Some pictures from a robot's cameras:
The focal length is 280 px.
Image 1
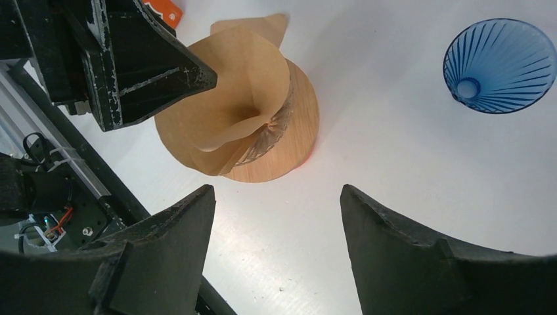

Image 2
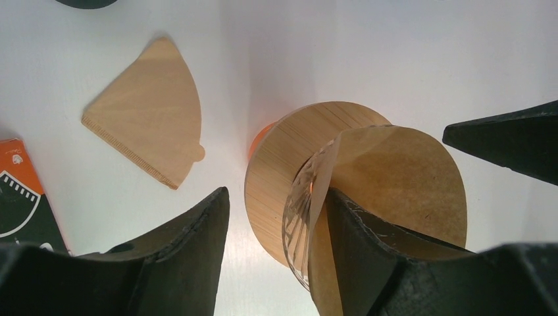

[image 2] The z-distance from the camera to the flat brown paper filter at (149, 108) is 11.3 inches.
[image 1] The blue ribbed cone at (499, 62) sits 11.4 inches from the camera.
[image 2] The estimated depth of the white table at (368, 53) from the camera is 12.9 inches.
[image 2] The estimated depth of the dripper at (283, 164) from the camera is 7.1 inches.
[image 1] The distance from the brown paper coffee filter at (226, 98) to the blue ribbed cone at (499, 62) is 11.1 inches.
